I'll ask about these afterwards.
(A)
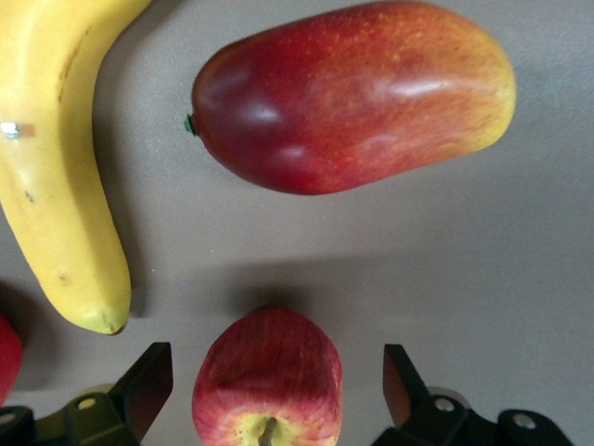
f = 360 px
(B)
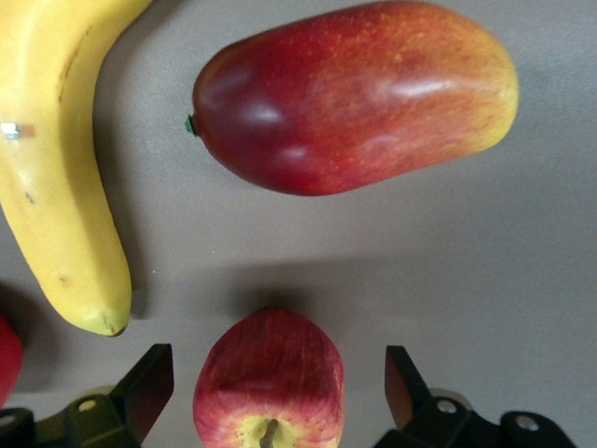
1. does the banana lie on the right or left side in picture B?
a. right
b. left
b. left
